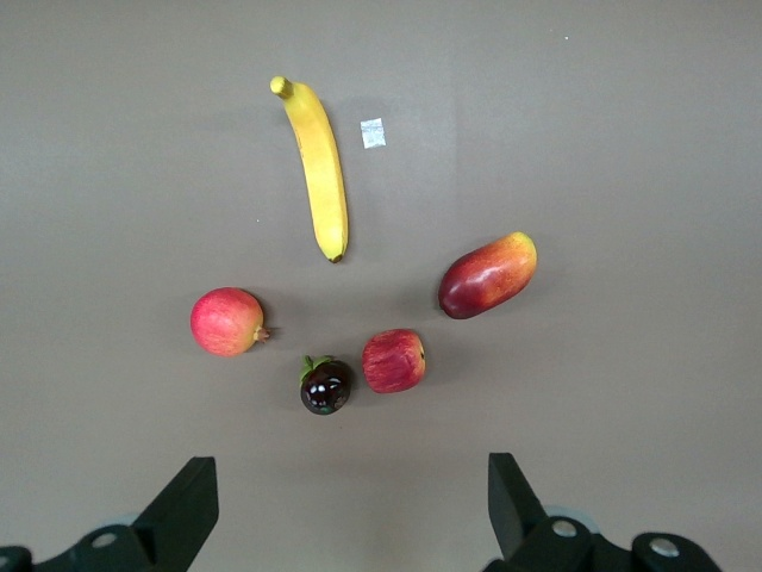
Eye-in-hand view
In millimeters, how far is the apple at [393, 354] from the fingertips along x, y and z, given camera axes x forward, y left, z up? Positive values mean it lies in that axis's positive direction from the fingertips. (337, -20, -6)
